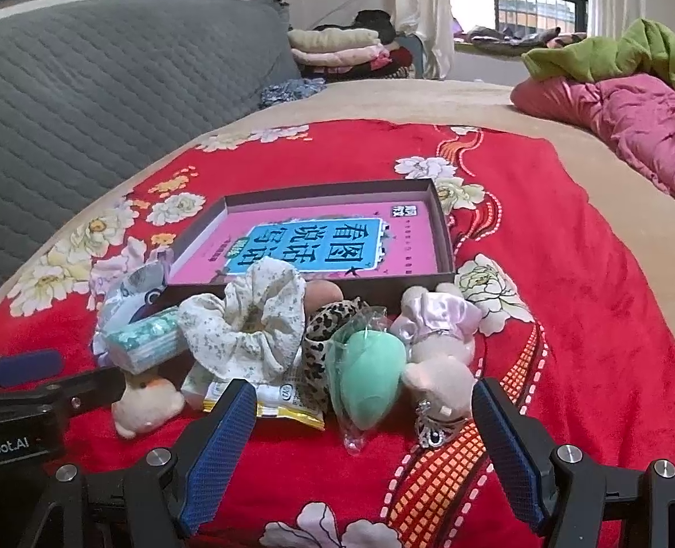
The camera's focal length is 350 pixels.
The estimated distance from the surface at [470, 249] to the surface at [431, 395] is 19.2 cm.
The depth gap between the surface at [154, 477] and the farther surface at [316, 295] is 16.8 cm.
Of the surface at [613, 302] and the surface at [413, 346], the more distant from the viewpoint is the surface at [613, 302].
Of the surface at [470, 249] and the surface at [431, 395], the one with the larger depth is the surface at [470, 249].
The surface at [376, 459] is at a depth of 18.7 cm.
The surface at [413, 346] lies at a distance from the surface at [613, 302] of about 21.6 cm.
